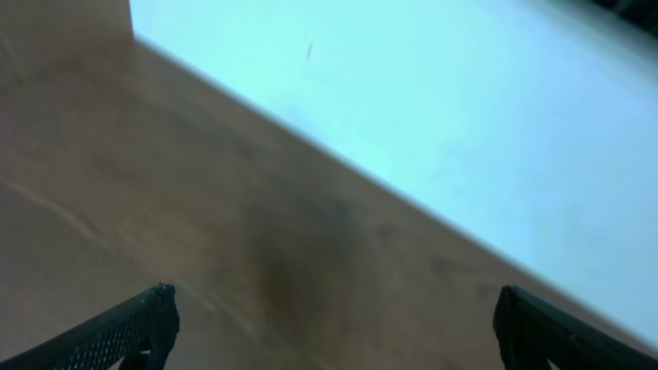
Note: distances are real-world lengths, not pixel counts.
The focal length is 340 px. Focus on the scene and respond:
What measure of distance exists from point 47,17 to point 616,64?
0.784 m

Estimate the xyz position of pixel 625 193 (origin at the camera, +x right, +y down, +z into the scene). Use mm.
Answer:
(423, 12, 476)

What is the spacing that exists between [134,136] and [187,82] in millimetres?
167

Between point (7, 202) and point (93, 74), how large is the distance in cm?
27.1

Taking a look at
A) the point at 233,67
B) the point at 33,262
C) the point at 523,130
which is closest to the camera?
the point at 33,262

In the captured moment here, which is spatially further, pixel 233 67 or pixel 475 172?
pixel 233 67

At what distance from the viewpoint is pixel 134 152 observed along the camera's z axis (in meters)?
0.517

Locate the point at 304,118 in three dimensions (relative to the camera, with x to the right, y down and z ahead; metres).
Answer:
(-0.050, -0.124, 0.621)

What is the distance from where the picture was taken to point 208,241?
47.6 centimetres

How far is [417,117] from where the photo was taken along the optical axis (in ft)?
1.732

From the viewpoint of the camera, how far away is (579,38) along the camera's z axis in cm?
38.7

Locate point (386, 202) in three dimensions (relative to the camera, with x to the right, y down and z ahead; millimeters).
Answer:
(103, 33, 637)

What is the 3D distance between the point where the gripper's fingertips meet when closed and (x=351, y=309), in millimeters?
421

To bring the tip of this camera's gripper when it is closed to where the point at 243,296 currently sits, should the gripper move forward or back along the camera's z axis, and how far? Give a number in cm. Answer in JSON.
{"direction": "forward", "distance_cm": 35.2}

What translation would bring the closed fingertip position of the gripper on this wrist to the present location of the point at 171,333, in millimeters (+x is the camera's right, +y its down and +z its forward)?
(-45, 8, -1)

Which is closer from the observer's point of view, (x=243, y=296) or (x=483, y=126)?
(x=243, y=296)

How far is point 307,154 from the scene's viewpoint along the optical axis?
0.641m

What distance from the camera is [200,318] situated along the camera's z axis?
1.360ft

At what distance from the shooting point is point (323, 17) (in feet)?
1.603

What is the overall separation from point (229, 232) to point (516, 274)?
54.1 centimetres

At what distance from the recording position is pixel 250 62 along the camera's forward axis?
58.9 centimetres

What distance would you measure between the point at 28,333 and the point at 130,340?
16.10 inches

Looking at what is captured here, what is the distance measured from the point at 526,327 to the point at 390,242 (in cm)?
51.2

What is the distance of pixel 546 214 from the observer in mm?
548

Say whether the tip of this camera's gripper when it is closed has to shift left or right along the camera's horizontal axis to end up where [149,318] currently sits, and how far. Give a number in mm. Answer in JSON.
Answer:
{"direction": "left", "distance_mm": 44}

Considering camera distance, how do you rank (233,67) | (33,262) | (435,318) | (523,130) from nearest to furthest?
(33,262) → (523,130) → (435,318) → (233,67)
